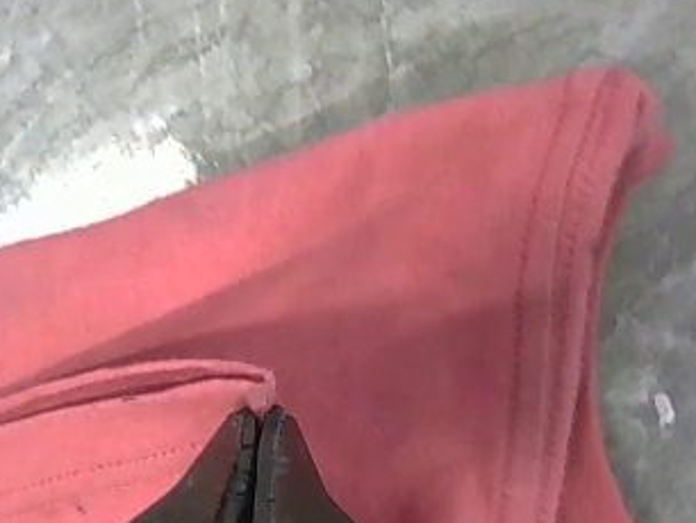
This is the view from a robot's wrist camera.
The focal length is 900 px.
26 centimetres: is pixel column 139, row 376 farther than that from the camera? No.
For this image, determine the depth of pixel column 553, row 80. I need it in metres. 0.163
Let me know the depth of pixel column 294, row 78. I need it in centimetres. 19.0
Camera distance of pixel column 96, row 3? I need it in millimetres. 191
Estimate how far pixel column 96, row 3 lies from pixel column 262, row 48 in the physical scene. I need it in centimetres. 3.7
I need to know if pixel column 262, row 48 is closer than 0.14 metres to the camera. No.
